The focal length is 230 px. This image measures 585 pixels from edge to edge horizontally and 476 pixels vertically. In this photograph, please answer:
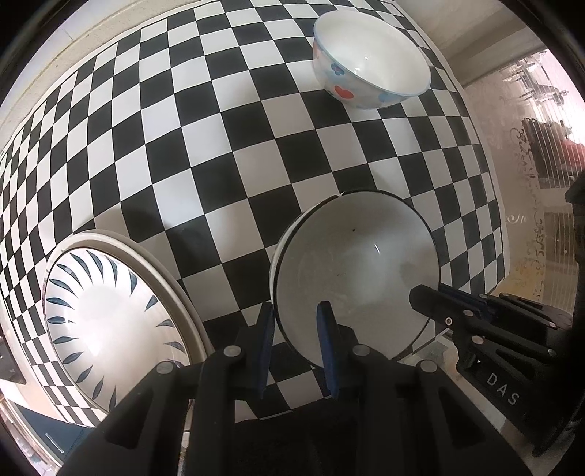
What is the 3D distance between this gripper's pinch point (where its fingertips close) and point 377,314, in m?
0.064

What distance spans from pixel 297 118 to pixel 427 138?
5.98 inches

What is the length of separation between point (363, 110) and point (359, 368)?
8.61 inches

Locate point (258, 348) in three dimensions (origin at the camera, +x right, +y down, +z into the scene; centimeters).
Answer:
(-1.4, 3.9, 8.1)

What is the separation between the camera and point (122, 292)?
0.464ft

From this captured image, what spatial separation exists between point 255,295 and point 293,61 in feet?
0.752

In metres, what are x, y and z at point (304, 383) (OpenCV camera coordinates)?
(0.011, 0.139, 0.201)

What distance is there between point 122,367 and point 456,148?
45.1cm

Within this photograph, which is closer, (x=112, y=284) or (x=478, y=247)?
(x=112, y=284)

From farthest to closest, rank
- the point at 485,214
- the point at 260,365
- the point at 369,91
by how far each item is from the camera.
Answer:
the point at 485,214, the point at 369,91, the point at 260,365

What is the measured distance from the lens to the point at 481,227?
0.227 meters

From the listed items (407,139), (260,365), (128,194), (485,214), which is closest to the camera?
(260,365)

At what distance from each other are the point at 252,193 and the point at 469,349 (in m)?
0.179

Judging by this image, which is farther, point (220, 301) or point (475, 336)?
point (220, 301)

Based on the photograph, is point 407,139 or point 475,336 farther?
point 407,139

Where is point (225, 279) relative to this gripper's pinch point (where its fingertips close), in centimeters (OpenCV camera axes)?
(-5.7, -0.9, 4.8)

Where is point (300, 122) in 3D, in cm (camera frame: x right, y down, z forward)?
(0.6, -11.1, 17.6)

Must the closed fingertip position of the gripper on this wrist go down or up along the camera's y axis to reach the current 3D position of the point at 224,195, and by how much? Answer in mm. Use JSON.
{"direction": "up", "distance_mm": 77}

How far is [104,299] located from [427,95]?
41.6 cm

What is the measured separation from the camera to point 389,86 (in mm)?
183

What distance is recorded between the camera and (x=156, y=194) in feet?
0.526

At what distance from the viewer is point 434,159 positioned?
0.204 meters

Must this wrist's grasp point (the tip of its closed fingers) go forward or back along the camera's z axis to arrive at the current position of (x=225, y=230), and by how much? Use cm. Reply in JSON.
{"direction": "forward", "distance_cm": 4.4}

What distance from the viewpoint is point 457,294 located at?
12.0 centimetres

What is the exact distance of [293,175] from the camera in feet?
0.590

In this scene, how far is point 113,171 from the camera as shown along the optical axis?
149mm

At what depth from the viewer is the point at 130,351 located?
0.492ft
